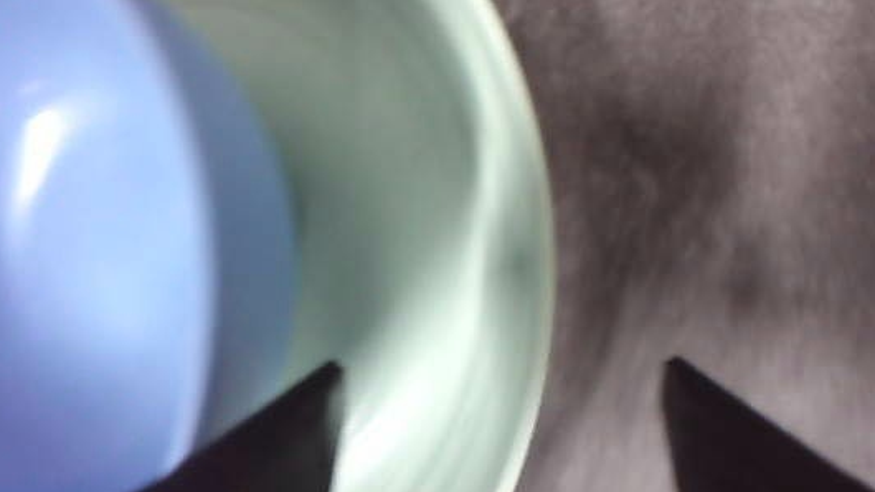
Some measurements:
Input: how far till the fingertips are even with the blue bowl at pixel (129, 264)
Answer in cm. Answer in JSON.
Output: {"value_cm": 5.7}
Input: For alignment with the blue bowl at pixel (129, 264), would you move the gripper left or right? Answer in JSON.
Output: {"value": "left"}
